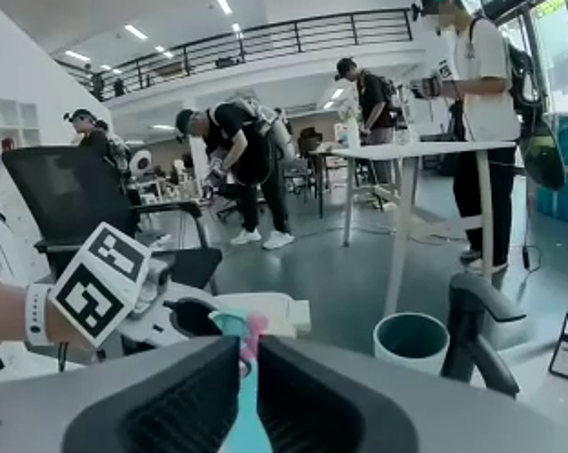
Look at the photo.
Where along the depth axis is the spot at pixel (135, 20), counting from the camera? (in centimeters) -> Its depth is about 478cm.
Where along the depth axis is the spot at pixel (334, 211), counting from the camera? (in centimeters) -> Its depth is about 318cm.
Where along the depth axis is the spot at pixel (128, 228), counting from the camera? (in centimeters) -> Its depth is about 107cm.
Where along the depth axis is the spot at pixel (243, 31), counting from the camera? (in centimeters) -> Its depth is about 518cm.
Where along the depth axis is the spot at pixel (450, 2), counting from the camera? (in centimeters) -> Its depth is about 102cm.
